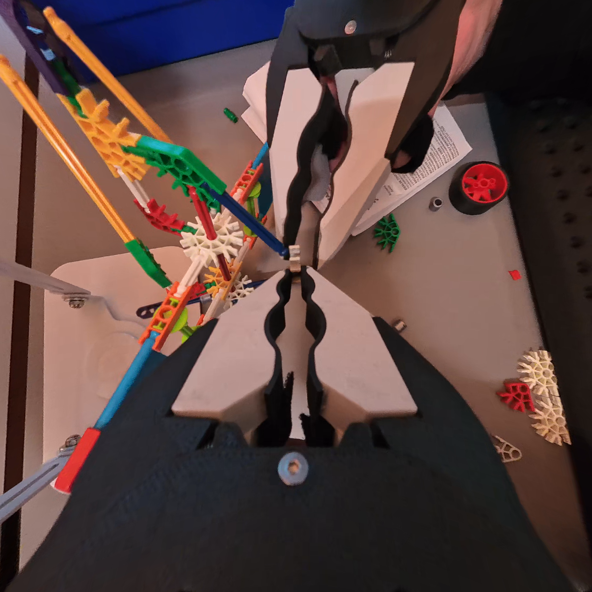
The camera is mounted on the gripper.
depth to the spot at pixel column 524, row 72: 18.8 cm
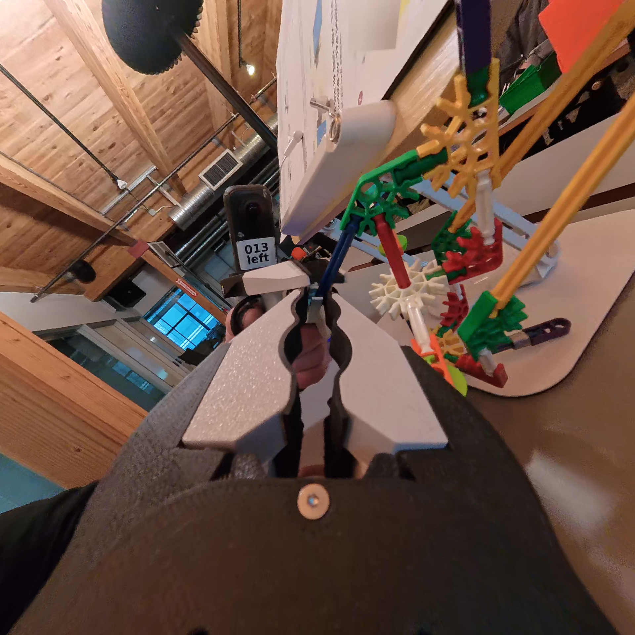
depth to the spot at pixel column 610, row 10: 91.8 cm
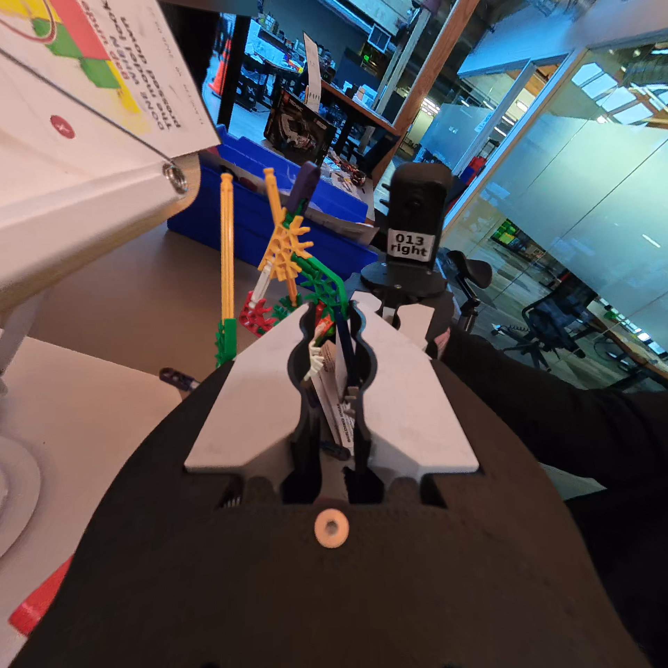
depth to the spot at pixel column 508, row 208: 308.7 cm
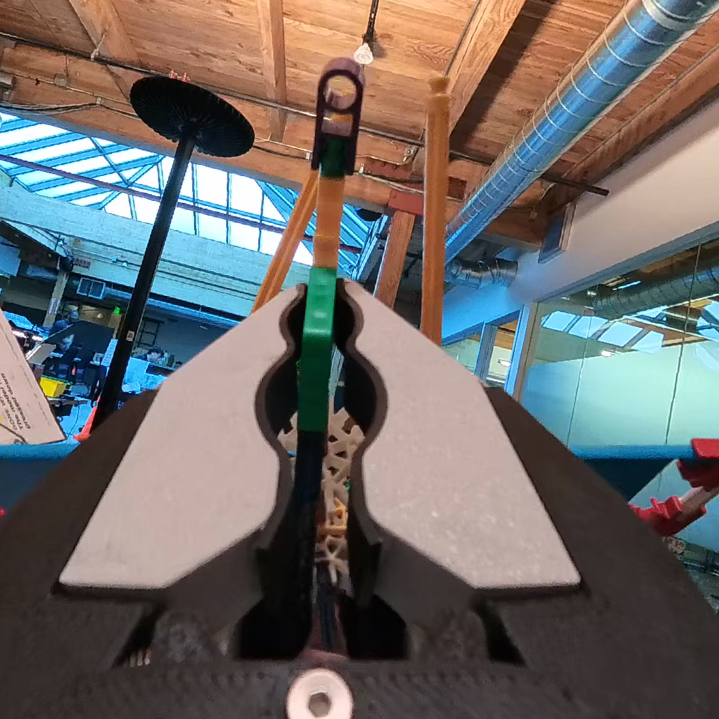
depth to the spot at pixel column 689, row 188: 288.5 cm
